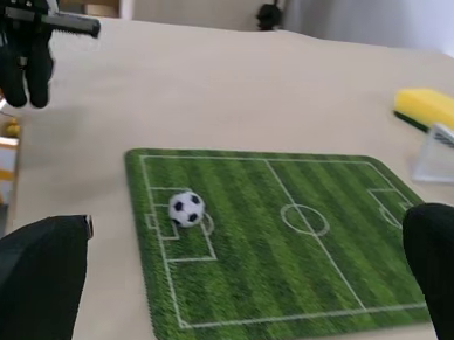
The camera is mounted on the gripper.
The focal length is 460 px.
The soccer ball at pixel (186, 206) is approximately 2.3 centimetres in width.
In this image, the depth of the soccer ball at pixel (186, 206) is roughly 29.6 centimetres.
